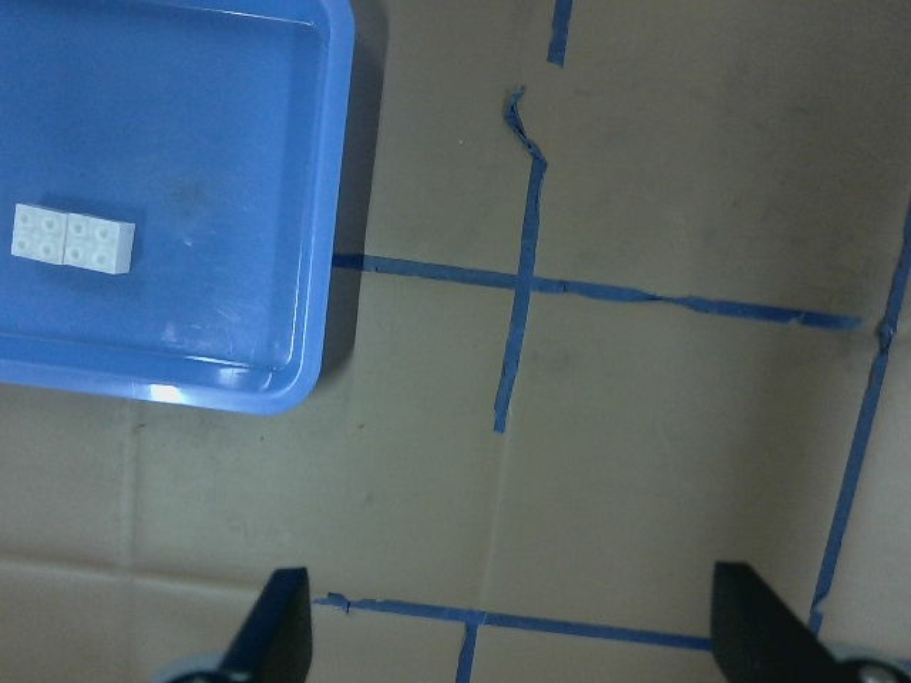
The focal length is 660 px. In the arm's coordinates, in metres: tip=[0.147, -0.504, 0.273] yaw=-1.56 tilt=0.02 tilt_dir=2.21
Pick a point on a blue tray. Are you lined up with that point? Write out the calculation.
Blue tray: pixel (185, 120)
Where the gripper would land: (486, 384)
Error right in the image ≈ -0.185 m
Error up in the image ≈ 0.170 m
Image right, in the arm's axes = (cos(yaw), sin(yaw)) = (cos(-1.56), sin(-1.56)) = (0.011, -1.000)
Image up, in the arm's axes = (-sin(yaw), cos(yaw)) = (1.000, 0.011)
Move = error right * image right + error up * image up = -0.185 * (0.011, -1.000) + 0.170 * (1.000, 0.011) = (0.168, 0.187) m
Target = tip + move = (0.147, -0.504) + (0.168, 0.187) = (0.315, -0.317) m
Length of the move = sqrt(0.168^2 + 0.187^2) = 0.251 m
Lined up (within 0.02 m)? 0.251 >= 0.02, so no
